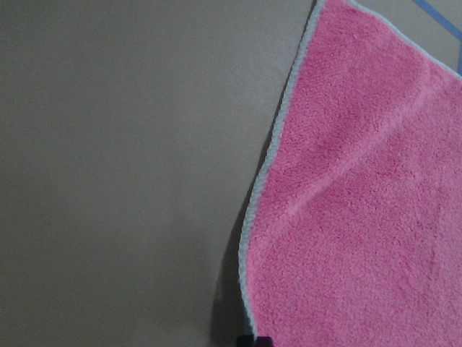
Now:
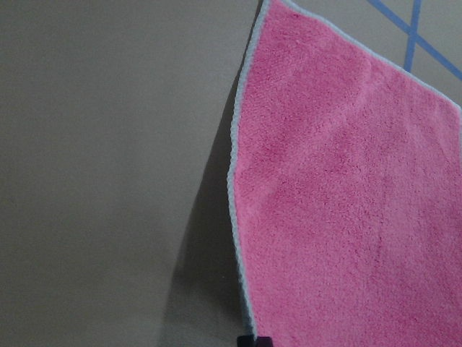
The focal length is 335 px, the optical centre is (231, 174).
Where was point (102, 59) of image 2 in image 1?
[144, 68]
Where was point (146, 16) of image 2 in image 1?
[190, 21]
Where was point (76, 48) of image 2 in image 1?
[118, 56]
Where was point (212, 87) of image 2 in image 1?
[259, 97]
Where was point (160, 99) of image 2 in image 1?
[205, 111]
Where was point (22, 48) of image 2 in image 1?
[61, 57]
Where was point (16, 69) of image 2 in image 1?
[55, 78]
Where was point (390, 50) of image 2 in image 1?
[443, 58]
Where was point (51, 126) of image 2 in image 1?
[91, 140]
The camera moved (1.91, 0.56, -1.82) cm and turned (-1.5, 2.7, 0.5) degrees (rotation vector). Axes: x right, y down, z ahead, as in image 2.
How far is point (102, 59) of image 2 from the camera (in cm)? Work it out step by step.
Same point in image 1: (144, 68)
Lens distortion: small
Corrected for the turn = (144, 68) rotated by (1.5, -2.7, -0.5) degrees = (125, 58)
Parallax in x = 125 - 102 = 23 px
Pixels from centre = 125 - 231 = -106 px
Depth = (focal length * move right - pixels from centre * move ahead) / parallax = (335 * 1.91 - (-106) * (-1.82)) / 23 = (639.85 - 192.92) / 23 = 446.93 / 23 = 19.4 cm
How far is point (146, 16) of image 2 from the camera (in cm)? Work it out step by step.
Same point in image 1: (190, 21)
Lens distortion: small
Corrected for the turn = (190, 21) rotated by (1.5, -2.7, -0.5) degrees = (172, 10)
Parallax in x = 172 - 146 = 26 px
Pixels from centre = 172 - 231 = -59 px
Depth = (focal length * move right - pixels from centre * move ahead) / parallax = (335 * 1.91 - (-59) * (-1.82)) / 26 = (639.85 - 107.38) / 26 = 532.47 / 26 = 20.5 cm
